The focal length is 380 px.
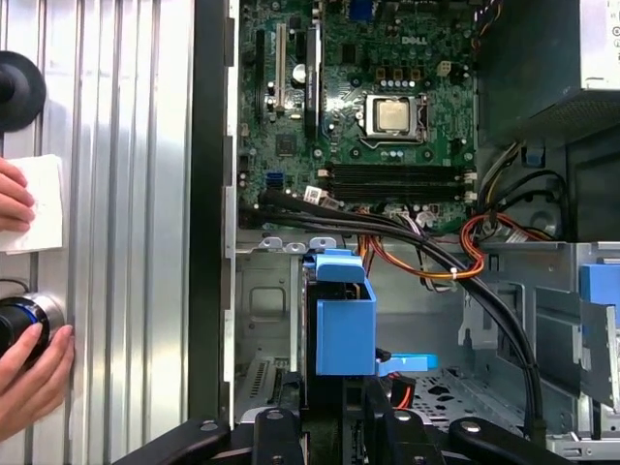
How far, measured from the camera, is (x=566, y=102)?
0.279 meters

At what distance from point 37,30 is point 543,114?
503 mm

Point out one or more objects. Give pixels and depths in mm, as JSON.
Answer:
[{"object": "dark knob", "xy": [20, 317], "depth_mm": 362}]

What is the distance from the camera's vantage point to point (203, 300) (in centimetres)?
22.8

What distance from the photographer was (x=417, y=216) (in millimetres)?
380

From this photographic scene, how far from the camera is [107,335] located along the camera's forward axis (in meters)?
0.396

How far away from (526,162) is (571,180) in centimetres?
5.1

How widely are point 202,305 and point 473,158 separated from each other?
315 millimetres

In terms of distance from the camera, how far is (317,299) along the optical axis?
0.134 m

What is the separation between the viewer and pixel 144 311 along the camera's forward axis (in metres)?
0.398

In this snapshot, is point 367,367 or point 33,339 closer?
point 367,367

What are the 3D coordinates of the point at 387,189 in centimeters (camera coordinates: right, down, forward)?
(7.8, -4.8, 38.7)

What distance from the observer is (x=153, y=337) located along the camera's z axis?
39.8 centimetres

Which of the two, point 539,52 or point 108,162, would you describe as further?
point 108,162

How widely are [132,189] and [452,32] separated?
376mm

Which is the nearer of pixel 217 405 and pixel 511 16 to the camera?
pixel 217 405

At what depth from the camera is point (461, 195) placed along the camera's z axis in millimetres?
386

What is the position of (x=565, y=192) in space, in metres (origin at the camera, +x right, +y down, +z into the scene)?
(0.274, -0.048, 0.407)
